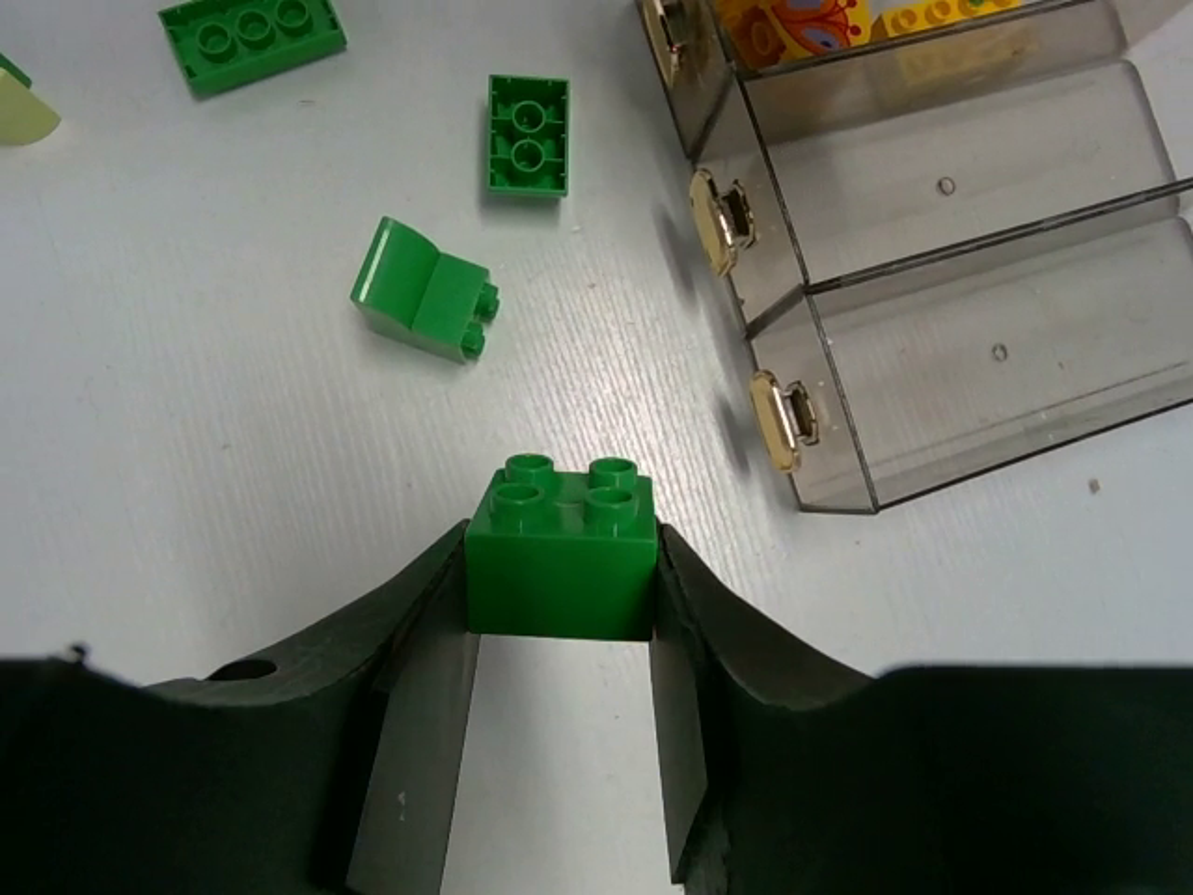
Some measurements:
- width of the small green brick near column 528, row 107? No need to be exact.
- ~32 millimetres
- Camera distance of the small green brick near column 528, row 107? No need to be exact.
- ~288 millimetres
